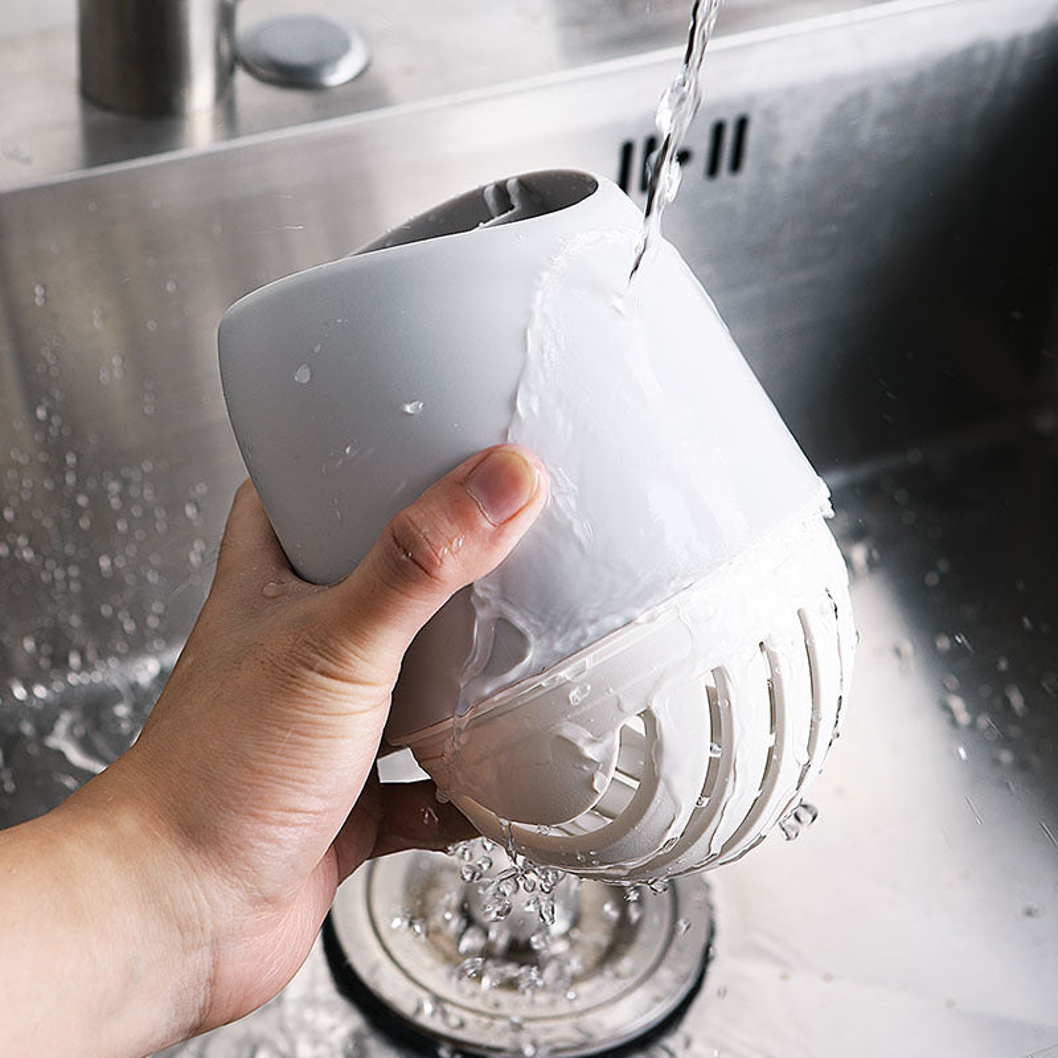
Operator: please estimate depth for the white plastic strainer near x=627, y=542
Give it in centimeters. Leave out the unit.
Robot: 48.1
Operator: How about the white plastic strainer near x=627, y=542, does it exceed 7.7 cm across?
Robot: yep
